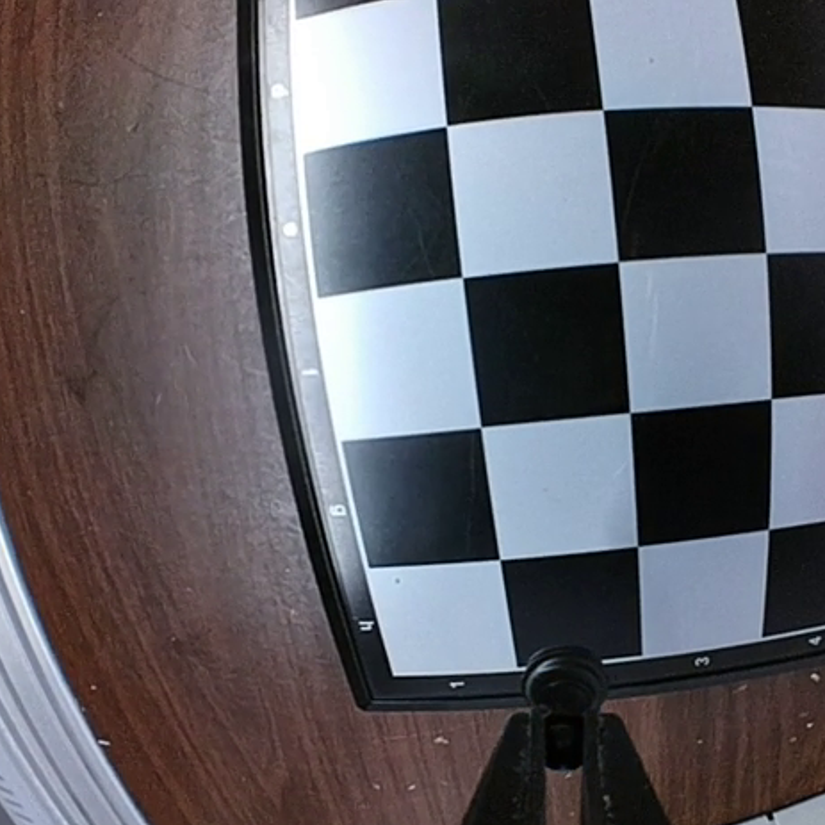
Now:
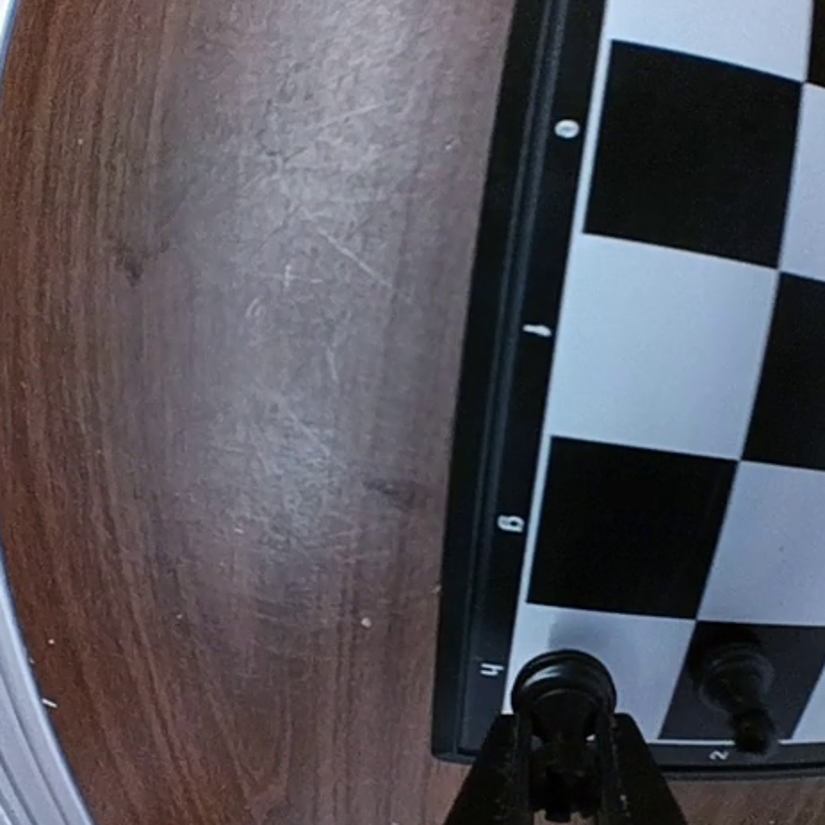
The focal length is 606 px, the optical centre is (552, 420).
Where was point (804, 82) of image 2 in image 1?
[447, 126]
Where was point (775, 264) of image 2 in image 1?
[460, 274]
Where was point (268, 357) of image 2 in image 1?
[177, 432]
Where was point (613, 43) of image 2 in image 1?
[305, 156]
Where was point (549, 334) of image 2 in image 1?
[318, 372]
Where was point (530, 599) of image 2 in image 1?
[371, 565]
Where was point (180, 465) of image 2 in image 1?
[144, 524]
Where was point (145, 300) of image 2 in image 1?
[92, 413]
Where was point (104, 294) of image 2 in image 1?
[65, 415]
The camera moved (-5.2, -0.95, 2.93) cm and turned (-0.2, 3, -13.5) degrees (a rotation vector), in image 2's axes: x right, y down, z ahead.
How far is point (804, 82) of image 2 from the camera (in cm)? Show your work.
In image 1: (447, 126)
Lens distortion: too large to triangulate
Estimated depth ~ 8.0 cm
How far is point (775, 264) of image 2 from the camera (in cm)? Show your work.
In image 1: (460, 274)
Lens distortion: too large to triangulate
Estimated depth ~ 8.8 cm
